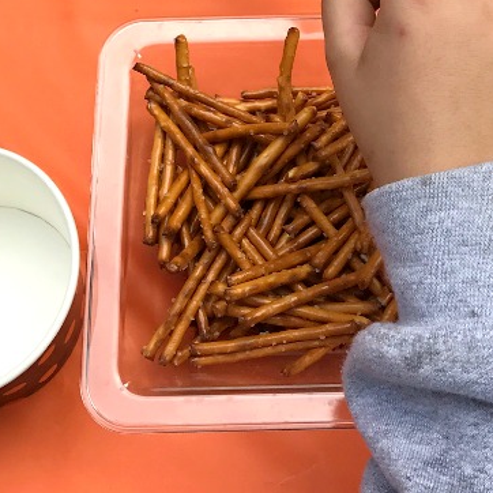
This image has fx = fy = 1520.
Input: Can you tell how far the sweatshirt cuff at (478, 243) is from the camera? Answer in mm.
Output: 456 millimeters.
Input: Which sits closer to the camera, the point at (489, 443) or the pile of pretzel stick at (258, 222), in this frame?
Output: The point at (489, 443).
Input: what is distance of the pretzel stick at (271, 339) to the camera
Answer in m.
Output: 0.553 meters.
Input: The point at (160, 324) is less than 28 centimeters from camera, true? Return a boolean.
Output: False
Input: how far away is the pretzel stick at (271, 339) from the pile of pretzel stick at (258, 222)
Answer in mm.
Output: 48 millimeters.
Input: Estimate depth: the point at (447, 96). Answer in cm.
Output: 47.9 centimeters.
